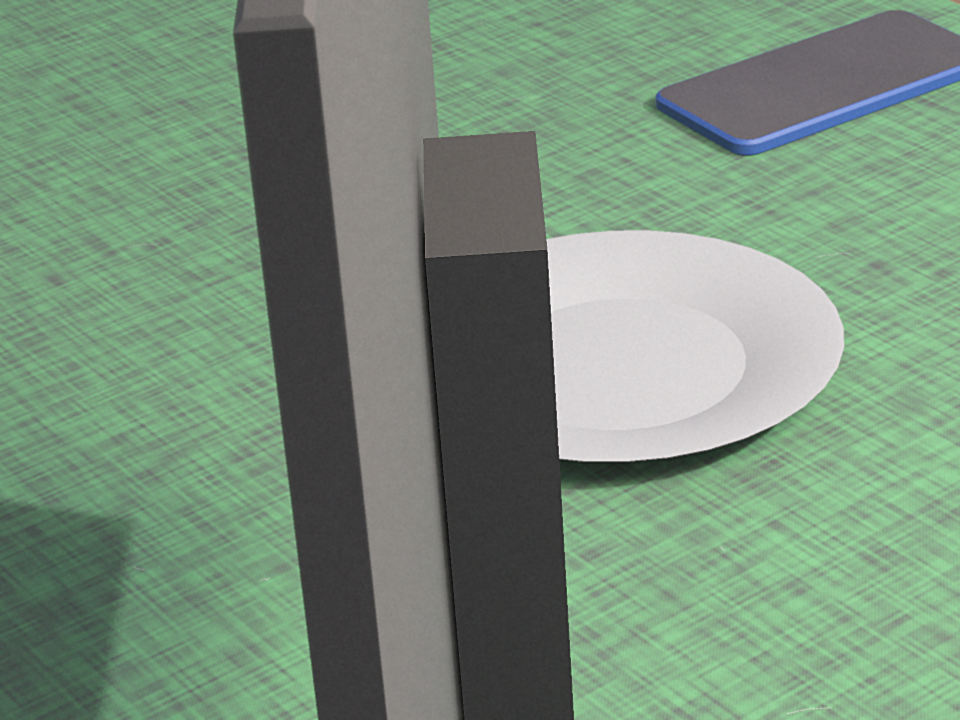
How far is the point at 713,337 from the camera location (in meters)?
1.02

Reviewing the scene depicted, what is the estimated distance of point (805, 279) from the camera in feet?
3.38

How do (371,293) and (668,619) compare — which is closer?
(371,293)

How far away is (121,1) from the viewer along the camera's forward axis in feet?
4.47

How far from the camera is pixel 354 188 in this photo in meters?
0.30

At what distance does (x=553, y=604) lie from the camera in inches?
22.16

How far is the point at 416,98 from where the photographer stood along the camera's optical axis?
586mm

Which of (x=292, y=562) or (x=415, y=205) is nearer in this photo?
(x=415, y=205)

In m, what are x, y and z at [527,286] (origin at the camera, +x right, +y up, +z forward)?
(0.010, 0.015, 0.521)

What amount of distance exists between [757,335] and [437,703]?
57.1 cm

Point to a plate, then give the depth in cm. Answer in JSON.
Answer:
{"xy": [680, 343], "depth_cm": 101.5}

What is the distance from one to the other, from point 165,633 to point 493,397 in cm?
37.2

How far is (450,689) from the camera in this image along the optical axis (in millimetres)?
539

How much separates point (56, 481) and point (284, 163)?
2.383ft

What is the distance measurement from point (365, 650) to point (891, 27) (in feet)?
3.30

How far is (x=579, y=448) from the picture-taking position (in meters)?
0.94

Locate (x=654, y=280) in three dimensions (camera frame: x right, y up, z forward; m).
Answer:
(0.072, 0.033, 1.051)

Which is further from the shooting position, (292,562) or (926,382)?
(926,382)
